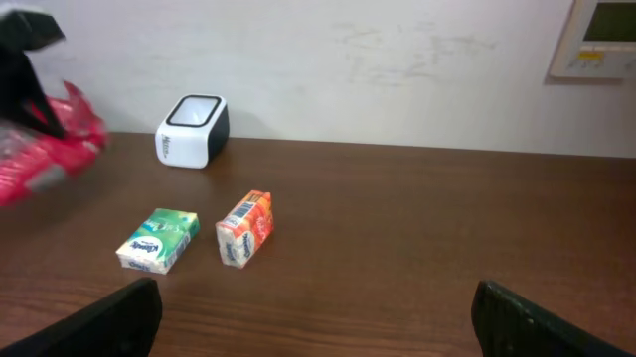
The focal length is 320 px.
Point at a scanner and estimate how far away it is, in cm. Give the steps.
Position in the image: (191, 131)
Edges: (156, 131), (229, 131)
Size in pixels = 229 - 156 = 73 px
Actual size ~ 11.9 cm
Depth = focal length * actual size / size in pixels = 320 * 11.9 / 73 = 52.2 cm
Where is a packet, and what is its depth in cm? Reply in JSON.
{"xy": [45, 149], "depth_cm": 29.8}
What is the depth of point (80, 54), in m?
0.600
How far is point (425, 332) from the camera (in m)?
0.273
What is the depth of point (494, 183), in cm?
49.7
